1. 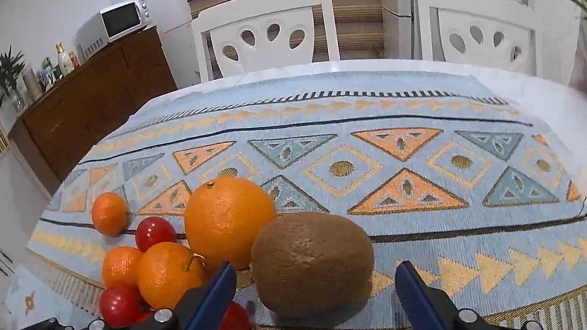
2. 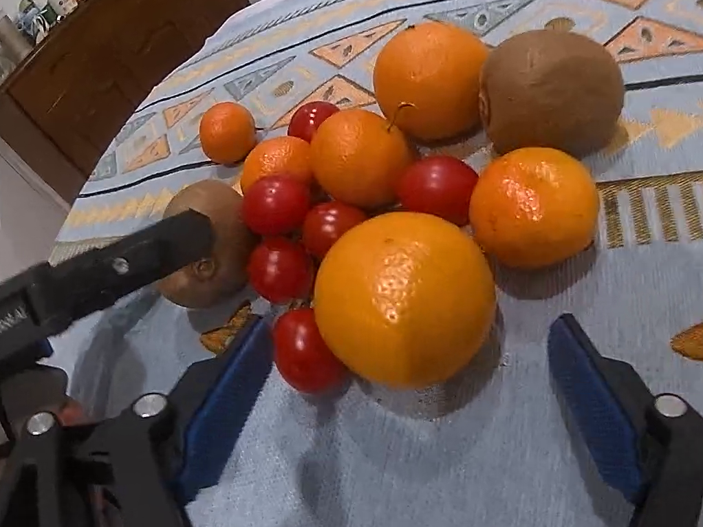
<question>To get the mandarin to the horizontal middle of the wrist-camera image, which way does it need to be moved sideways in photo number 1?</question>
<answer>Right.</answer>
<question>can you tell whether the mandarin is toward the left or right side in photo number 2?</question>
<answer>Right.</answer>
